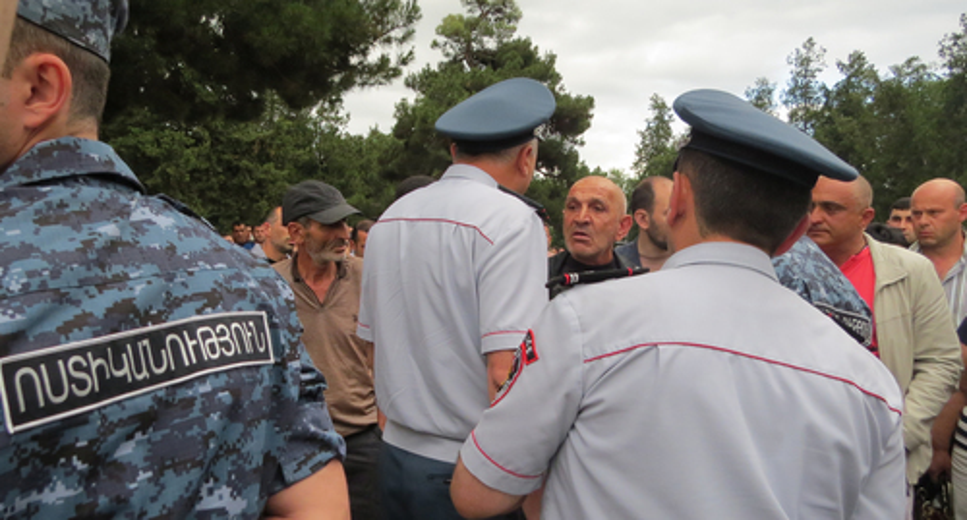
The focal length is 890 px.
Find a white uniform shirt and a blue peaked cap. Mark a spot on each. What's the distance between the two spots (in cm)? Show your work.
White uniform shirt: at (447, 304), depth ≈ 184.8 cm
Blue peaked cap: at (757, 138), depth ≈ 119.3 cm
Offset across the image ≈ 51.2 cm
Depth offset = 184.8 - 119.3 = 65.5 cm
Distance = √(offset across the image² + depth offset²) = √(51.2² + 65.5²) = 83.1 cm
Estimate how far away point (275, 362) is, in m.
1.121
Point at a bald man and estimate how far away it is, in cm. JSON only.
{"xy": [894, 308], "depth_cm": 239.9}
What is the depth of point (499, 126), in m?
1.972
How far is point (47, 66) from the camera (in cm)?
101.9
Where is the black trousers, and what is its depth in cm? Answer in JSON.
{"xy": [364, 472], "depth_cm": 273.8}
